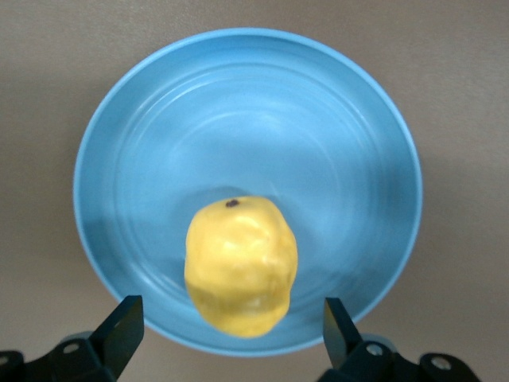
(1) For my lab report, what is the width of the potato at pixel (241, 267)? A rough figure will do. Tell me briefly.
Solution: About 6 cm across.
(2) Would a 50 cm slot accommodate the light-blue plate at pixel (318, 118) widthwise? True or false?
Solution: True.
